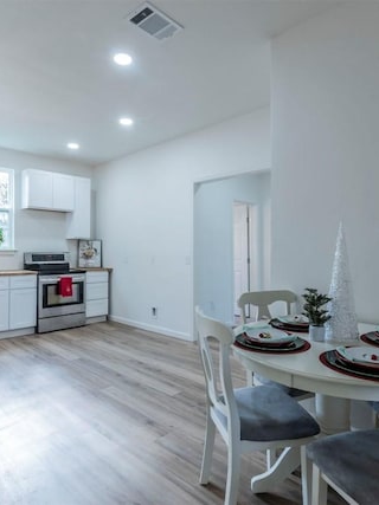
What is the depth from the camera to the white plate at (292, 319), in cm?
197.6
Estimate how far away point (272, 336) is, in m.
1.602
